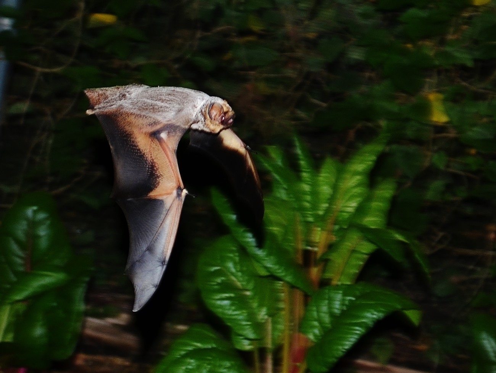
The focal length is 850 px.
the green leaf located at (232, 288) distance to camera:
0.719 metres
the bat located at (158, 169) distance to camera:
0.539 metres
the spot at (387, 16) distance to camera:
0.931 metres
